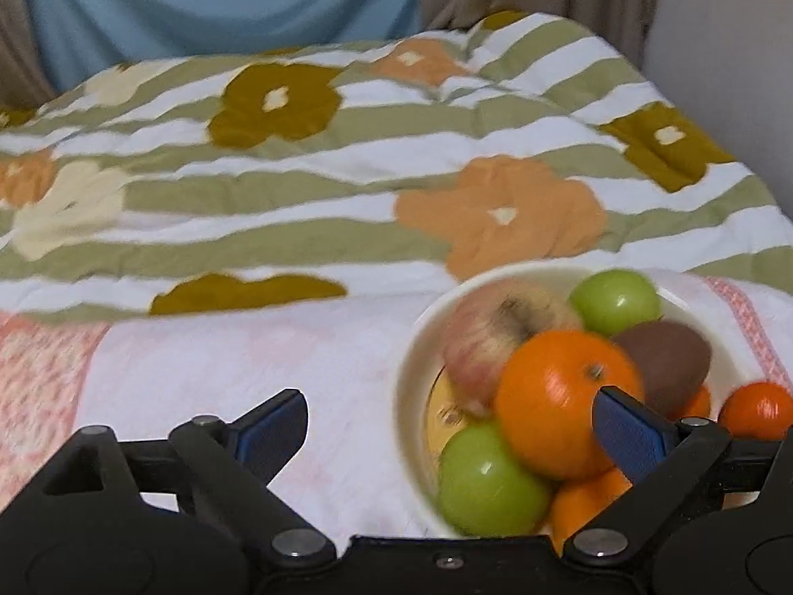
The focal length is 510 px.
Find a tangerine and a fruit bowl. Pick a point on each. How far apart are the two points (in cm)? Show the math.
Tangerine: pixel (551, 380), depth ~ 17.8 cm
Fruit bowl: pixel (425, 418), depth ~ 26.1 cm
Gap in the image plane ~ 6.1 cm
Depth gap = 26.1 - 17.8 = 8.3 cm
Straight-line distance = sqrt(gap in the image plane**2 + depth gap**2) = sqrt(6.1**2 + 8.3**2) = 10.3 cm
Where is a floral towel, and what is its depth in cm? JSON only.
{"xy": [425, 161], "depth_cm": 74.2}
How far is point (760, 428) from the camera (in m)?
0.167
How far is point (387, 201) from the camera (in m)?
0.686
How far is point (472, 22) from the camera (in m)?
1.129
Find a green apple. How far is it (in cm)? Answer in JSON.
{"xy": [486, 491], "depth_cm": 19.3}
